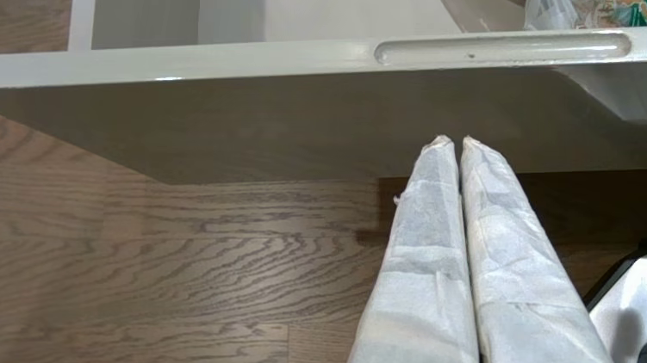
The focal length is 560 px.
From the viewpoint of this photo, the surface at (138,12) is 16.8 inches away.
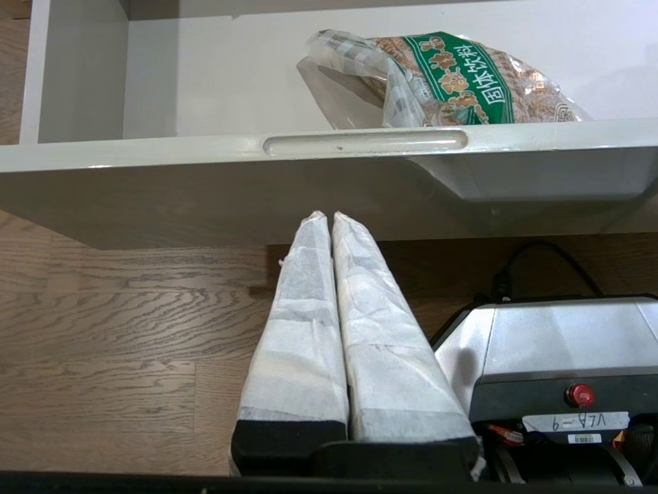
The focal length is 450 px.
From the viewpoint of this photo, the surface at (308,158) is 10.7 inches away.
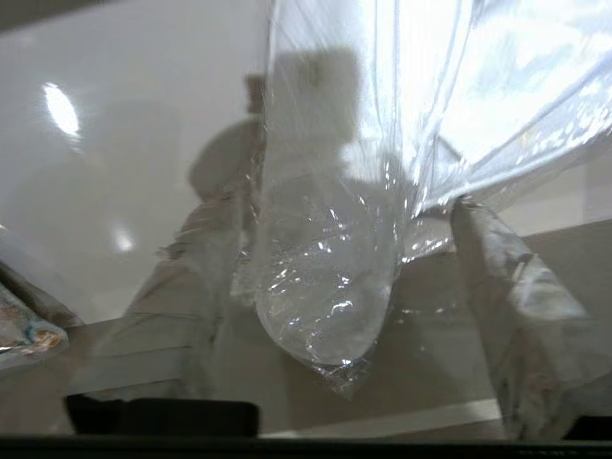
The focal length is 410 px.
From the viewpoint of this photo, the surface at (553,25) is 8.9 inches away.
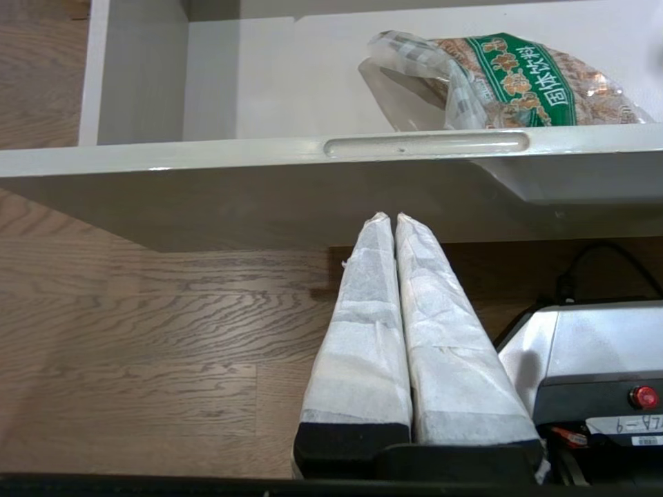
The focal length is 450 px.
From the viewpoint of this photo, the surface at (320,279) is 34.3 inches away.
